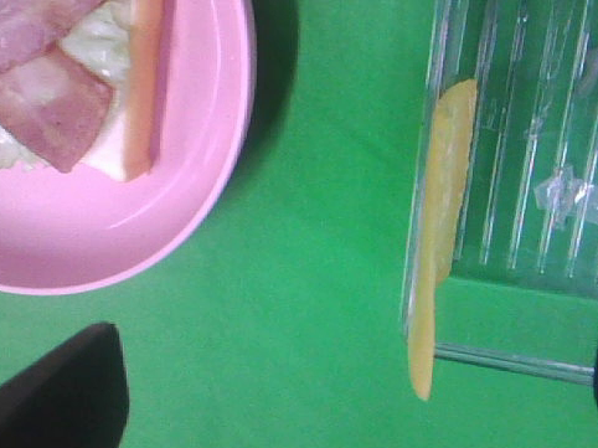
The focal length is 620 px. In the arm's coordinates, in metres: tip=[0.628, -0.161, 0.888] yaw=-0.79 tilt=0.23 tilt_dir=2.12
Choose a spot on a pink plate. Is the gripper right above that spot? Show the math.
Pink plate: at (44, 231)
Where the gripper would land: (418, 174)
Offset right in the picture ≈ -0.160 m
Offset up in the picture ≈ -0.034 m
Picture right, in the arm's axes = (cos(yaw), sin(yaw)) = (cos(-0.79), sin(-0.79)) = (0.704, -0.710)
Picture up, in the arm's axes = (-sin(yaw), cos(yaw)) = (0.710, 0.704)
Move = offset right × picture right + offset up × picture up = -0.160 × (0.704, -0.710) + (-0.034) × (0.710, 0.704) = (-0.137, 0.090) m
Target = tip + move = (0.628, -0.161) + (-0.137, 0.090) = (0.491, -0.071) m
Distance to move = √((-0.137)² + 0.090²) = 0.164 m
Lined up (within 0.02 m)? 0.164 ≥ 0.02, so no
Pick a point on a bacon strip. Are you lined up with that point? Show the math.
Bacon strip: at (49, 101)
Where the gripper would land: (418, 174)
Offset right in the picture ≈ -0.137 m
Offset up in the picture ≈ 0.027 m
Picture right, in the arm's axes = (cos(yaw), sin(yaw)) = (cos(-0.79), sin(-0.79)) = (0.704, -0.710)
Picture up, in the arm's axes = (-sin(yaw), cos(yaw)) = (0.710, 0.704)
Move = offset right × picture right + offset up × picture up = -0.137 × (0.704, -0.710) + 0.027 × (0.710, 0.704) = (-0.077, 0.116) m
Target = tip + move = (0.628, -0.161) + (-0.077, 0.116) = (0.551, -0.045) m
Distance to move = √((-0.077)² + 0.116²) = 0.139 m
Lined up (within 0.02 m)? 0.139 ≥ 0.02, so no
